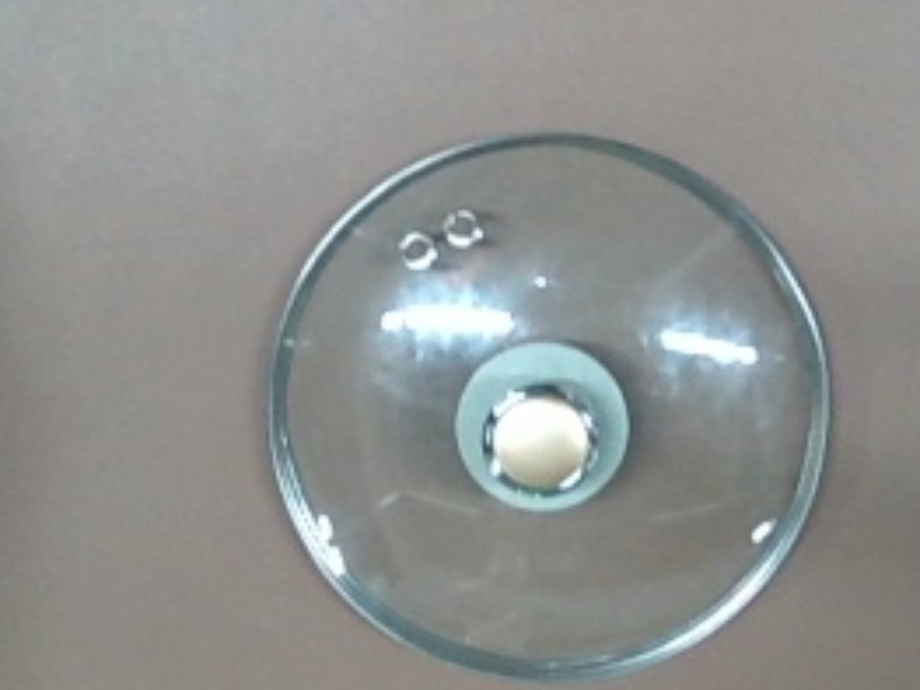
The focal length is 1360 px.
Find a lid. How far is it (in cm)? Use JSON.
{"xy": [547, 362], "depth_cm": 54.7}
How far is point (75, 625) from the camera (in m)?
0.608
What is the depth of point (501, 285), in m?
0.579
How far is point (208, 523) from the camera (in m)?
0.599
